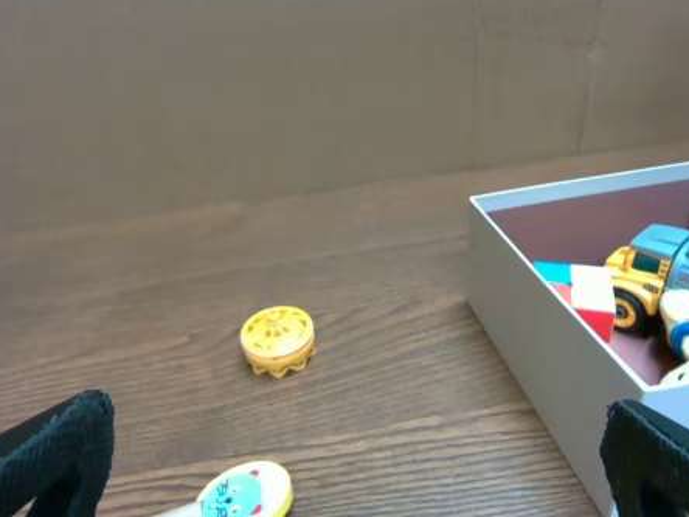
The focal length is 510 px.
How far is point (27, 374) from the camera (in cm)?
36.7
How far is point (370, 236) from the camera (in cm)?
50.4
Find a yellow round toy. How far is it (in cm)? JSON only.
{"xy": [278, 331], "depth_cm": 34.9}
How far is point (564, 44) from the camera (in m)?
0.575
